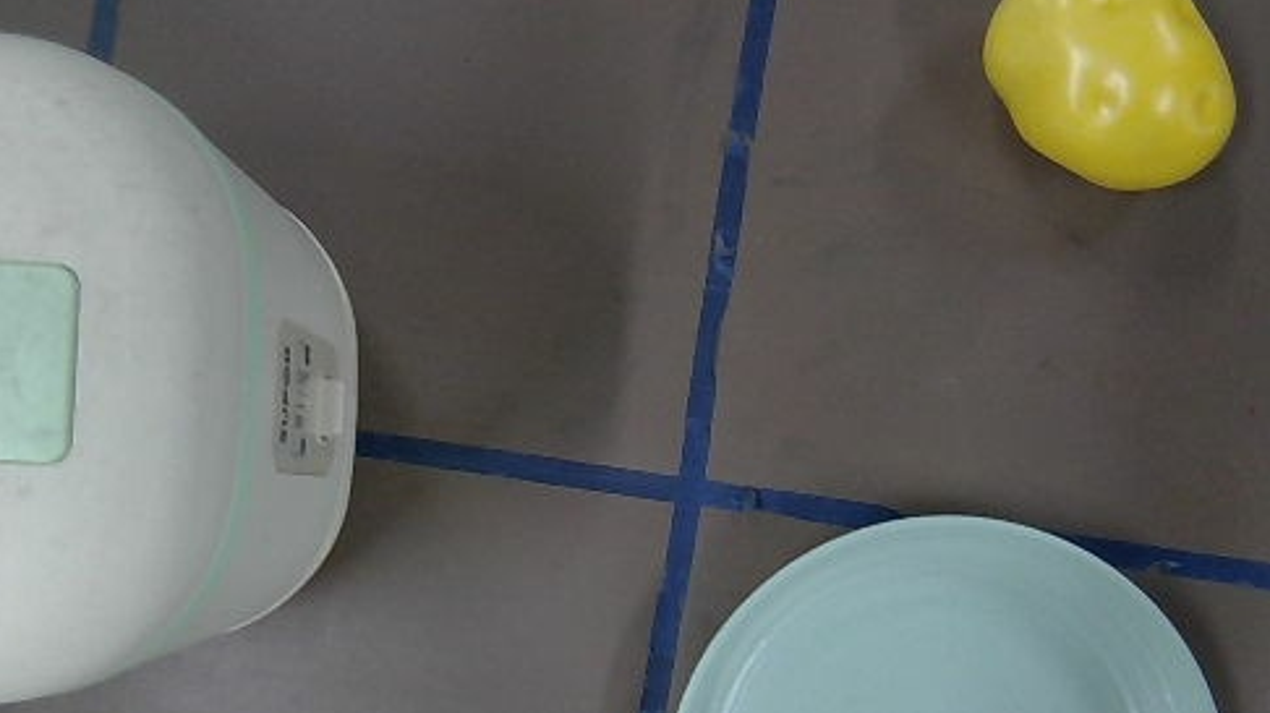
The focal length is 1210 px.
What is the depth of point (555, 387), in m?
0.458
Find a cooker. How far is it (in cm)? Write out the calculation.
Pixel: (45, 374)
Opposite edges: (84, 56), (84, 682)
Apparent span = 682 - 56 = 626 px
Physical span ≈ 14.9 cm
Distance from the camera = focal length * physical span / apparent span = 1210 * 14.9 / 626 = 28.8 cm
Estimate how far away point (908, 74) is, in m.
0.456
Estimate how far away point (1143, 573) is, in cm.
45.6
